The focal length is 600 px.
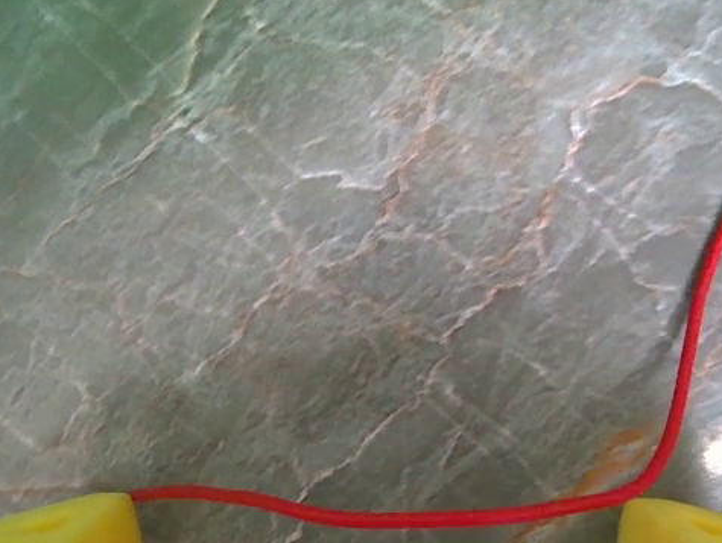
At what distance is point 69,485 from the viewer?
9.5 cm

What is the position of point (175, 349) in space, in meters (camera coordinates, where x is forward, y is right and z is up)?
(0.093, -0.029, -0.012)

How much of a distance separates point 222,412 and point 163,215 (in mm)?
32

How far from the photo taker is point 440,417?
9.1 centimetres

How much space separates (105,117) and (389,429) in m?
0.07

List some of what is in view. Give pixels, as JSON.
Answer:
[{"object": "red strand", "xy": [420, 519]}]

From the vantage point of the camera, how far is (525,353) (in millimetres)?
90

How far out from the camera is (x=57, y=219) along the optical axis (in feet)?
0.31

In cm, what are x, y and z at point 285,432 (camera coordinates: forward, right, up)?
(9.3, -1.2, -2.5)

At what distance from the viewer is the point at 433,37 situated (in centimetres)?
8.9

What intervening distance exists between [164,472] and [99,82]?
6.1cm

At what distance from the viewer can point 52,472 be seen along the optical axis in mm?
95

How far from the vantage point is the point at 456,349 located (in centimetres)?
9.1

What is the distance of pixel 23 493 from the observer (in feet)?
0.31

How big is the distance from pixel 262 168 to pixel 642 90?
0.187 ft
